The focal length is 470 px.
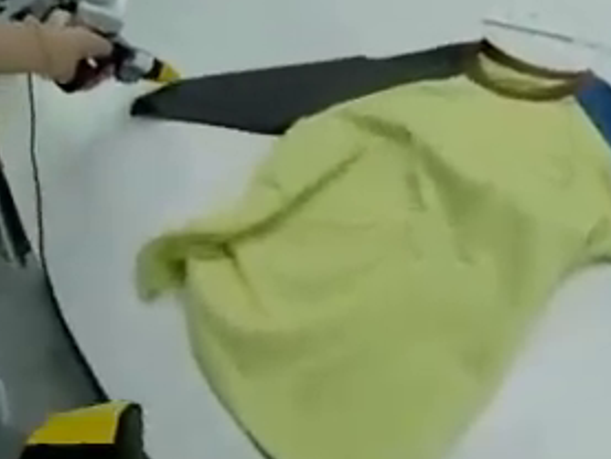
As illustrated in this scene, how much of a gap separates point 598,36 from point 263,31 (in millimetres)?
484

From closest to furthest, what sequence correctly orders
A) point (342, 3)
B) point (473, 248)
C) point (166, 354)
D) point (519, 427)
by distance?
point (519, 427)
point (473, 248)
point (166, 354)
point (342, 3)

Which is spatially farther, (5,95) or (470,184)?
(5,95)

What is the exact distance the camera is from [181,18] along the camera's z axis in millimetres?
894

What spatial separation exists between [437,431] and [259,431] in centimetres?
10.4

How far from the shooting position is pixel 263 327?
301 millimetres

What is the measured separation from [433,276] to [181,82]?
1.614 ft

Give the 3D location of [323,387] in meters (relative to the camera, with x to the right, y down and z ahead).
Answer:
(0.008, 0.092, 0.264)

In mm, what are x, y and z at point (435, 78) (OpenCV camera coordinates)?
(129, -154, 443)

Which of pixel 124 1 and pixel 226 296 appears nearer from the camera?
pixel 226 296

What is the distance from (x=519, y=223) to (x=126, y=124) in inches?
20.84

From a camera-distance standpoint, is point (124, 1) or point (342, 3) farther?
point (342, 3)

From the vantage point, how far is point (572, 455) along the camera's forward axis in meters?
0.19

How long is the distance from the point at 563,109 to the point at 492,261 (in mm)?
185

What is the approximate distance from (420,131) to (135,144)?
0.36 metres

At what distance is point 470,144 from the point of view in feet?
1.15

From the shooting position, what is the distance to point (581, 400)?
0.21 meters

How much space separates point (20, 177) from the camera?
631 mm

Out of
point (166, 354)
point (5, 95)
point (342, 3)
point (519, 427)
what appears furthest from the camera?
point (5, 95)

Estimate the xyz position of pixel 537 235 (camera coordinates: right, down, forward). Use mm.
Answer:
(142, 5, 263)

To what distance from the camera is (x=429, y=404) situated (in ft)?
0.76

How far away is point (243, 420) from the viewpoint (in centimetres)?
26.7

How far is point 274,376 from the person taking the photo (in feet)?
0.92
